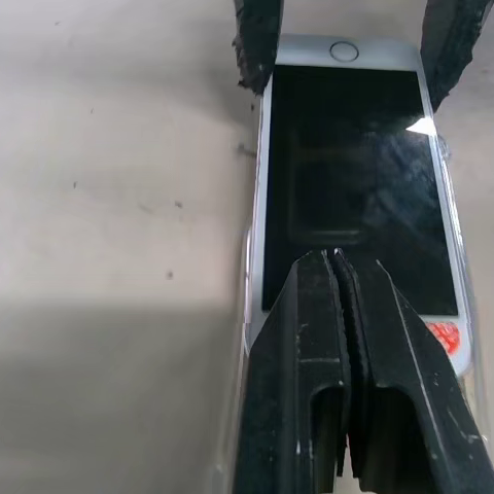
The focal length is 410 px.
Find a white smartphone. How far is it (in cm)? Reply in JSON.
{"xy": [353, 177], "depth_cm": 11.9}
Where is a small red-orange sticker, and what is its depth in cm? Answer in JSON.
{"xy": [448, 333], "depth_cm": 9.6}
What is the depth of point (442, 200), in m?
0.115
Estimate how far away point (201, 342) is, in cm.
10.7
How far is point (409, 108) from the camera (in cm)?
13.0
